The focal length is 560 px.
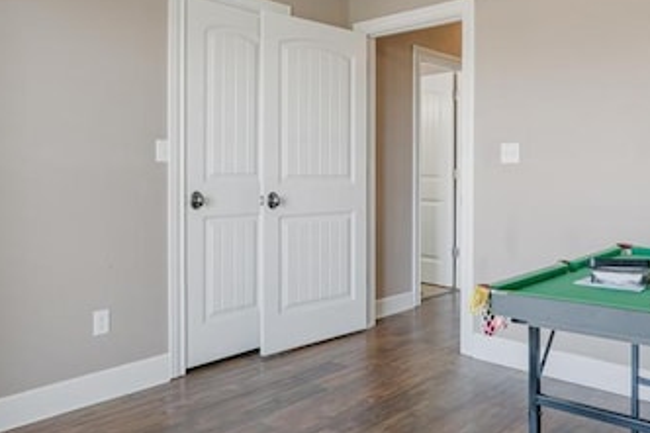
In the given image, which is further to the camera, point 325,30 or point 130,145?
point 325,30

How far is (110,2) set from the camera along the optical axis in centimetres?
301

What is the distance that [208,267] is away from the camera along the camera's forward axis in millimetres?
3482

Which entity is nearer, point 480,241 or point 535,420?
point 535,420

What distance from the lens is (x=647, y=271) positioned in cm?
175

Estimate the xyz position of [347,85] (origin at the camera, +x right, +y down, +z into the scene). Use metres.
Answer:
(0.17, -0.93, 3.92)

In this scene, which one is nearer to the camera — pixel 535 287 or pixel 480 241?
pixel 535 287

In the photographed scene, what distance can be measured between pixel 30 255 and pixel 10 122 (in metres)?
0.61

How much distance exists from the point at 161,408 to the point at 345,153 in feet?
6.26

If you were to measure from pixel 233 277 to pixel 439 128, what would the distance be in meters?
2.68

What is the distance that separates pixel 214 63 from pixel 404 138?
1.73 metres

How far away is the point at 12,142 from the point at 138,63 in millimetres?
718

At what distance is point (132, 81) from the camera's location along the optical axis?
3.11m

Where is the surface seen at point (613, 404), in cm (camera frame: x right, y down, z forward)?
(144, 93, 269)

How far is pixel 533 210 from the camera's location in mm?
3104

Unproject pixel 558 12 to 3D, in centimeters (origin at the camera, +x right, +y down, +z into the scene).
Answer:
(132, -115, 292)

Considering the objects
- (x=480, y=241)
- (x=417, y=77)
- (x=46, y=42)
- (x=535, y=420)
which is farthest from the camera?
(x=417, y=77)

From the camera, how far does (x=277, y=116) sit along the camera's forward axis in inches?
142

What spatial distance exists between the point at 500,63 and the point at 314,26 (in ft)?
4.17

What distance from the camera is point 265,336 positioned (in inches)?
142

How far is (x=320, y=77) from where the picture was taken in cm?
378

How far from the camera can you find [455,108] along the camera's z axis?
527 centimetres

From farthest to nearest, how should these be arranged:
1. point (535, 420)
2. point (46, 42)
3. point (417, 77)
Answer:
point (417, 77) → point (46, 42) → point (535, 420)
